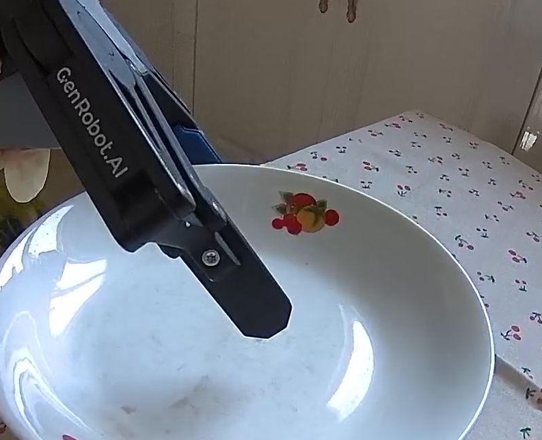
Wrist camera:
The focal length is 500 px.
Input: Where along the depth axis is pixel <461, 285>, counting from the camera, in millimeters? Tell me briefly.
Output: I'd say 160 mm.
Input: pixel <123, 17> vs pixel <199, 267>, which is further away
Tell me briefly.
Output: Pixel <123, 17> is deeper.
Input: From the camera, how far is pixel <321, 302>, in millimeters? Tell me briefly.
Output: Maybe 182 mm.
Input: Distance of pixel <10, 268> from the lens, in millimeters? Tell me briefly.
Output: It's about 142 mm away.
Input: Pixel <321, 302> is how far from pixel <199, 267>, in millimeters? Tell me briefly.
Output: I get 58 mm.
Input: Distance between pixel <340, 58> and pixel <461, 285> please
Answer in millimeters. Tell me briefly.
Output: The distance is about 800 mm.
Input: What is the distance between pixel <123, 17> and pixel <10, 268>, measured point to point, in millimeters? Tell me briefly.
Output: About 1302 mm, straight-line.
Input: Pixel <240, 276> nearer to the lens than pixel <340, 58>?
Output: Yes.
